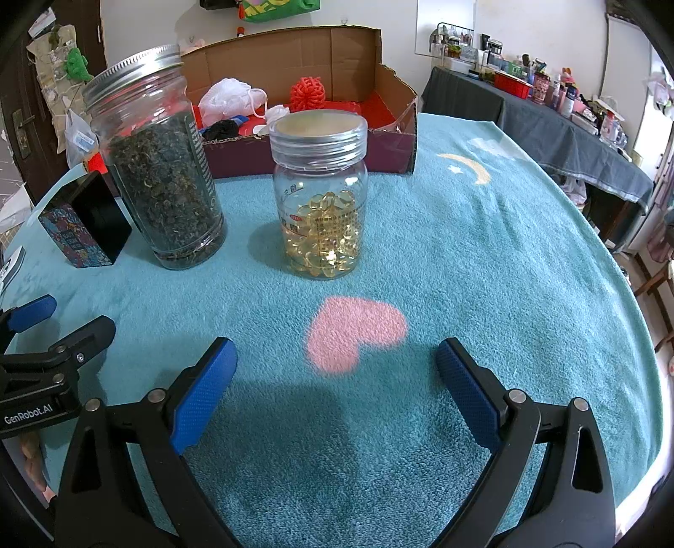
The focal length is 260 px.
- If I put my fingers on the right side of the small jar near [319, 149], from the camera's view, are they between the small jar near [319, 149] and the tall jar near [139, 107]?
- no
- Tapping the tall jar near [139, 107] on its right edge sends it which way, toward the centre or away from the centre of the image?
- away from the centre
